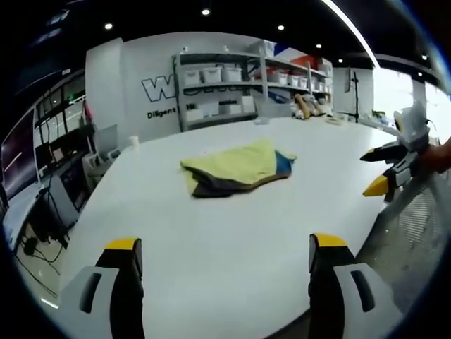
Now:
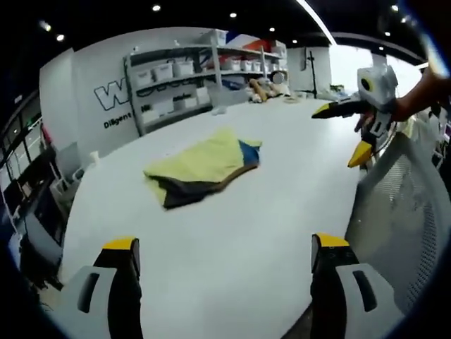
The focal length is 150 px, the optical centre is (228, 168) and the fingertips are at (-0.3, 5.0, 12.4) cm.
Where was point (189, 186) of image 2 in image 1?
[221, 182]
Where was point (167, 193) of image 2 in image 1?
[198, 185]
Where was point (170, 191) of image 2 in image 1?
[202, 183]
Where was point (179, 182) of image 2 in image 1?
[211, 177]
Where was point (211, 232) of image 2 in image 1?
[230, 226]
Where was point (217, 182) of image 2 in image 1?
[248, 184]
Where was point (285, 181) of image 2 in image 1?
[311, 196]
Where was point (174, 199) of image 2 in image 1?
[204, 191]
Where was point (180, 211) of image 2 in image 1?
[207, 203]
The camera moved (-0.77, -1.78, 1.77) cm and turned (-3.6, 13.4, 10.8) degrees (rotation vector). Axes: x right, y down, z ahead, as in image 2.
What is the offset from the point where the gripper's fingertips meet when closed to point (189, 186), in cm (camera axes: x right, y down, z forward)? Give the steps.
In image 1: (221, 182)
Lens distortion: small
Without the rotation = (221, 182) rotated by (3.6, -13.4, -10.8) degrees = (187, 177)
Parallax in y = 177 − 186 = -9 px, too small to triangulate
Depth ≈ 33.2 cm
Right of the camera ≈ -8.8 cm
Down from the camera ≈ 4.1 cm
Offset = (right, down, depth) − fingertips = (-8.8, 4.1, 33.2) − (-0.3, 5.0, 12.4) = (-8.5, -0.9, 20.8) cm
Between the fingers? no
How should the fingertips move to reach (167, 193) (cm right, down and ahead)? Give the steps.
In image 1: (198, 185)
Lens distortion: small
Without the rotation = (198, 185) rotated by (3.6, -13.4, -10.8) degrees = (163, 186)
Parallax in y = 186 − 193 = -7 px, too small to triangulate
Depth ≈ 32.8 cm
Right of the camera ≈ -14.3 cm
Down from the camera ≈ 5.9 cm
Offset = (right, down, depth) − fingertips = (-14.3, 5.9, 32.8) − (-0.3, 5.0, 12.4) = (-14.0, 0.9, 20.4) cm
Between the fingers? no
